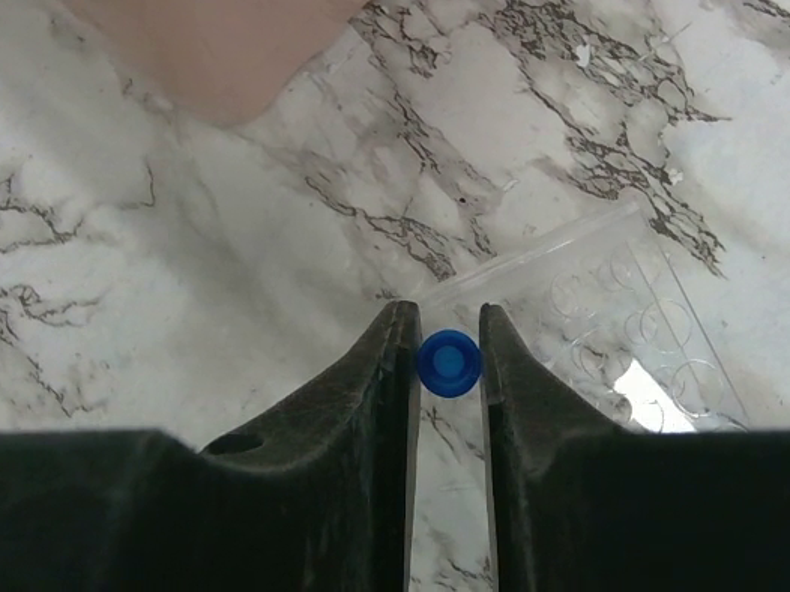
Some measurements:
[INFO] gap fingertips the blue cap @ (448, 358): 0.025 m
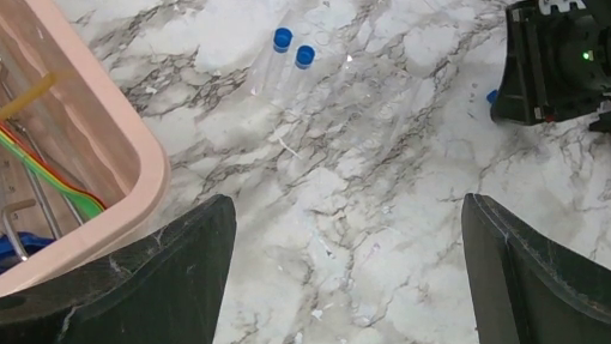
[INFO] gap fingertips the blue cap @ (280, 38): 0.253 m
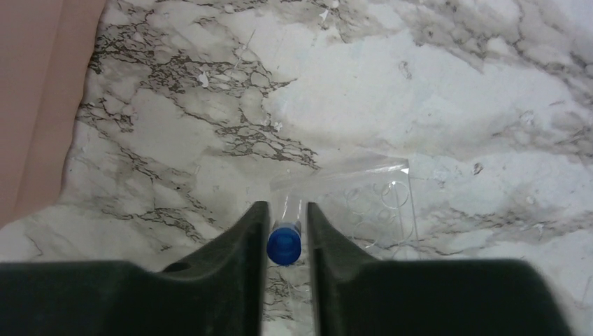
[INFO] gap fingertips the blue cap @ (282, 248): 0.039 m
